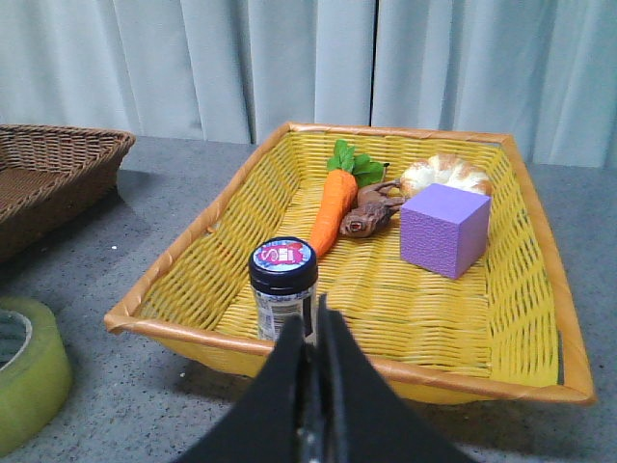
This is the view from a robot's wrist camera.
(1) So that the arms' paths don't cross, which object should the right-hand arm in the image handle, the tape or the purple block at (444, 219)?
Solution: The purple block
(2) If the jar and the purple block at (444, 219) traded places, would the purple block at (444, 219) end up to the right or left of the jar?
Solution: Left
(3) If you tore the picture into two strips with a vertical tear separating the jar from the tape, which strip would the tape be on, the left or right strip?
Solution: Left
(4) Suppose you skip the toy carrot except when it is nearer the camera than the jar. Do you skip the toy carrot?
Solution: Yes
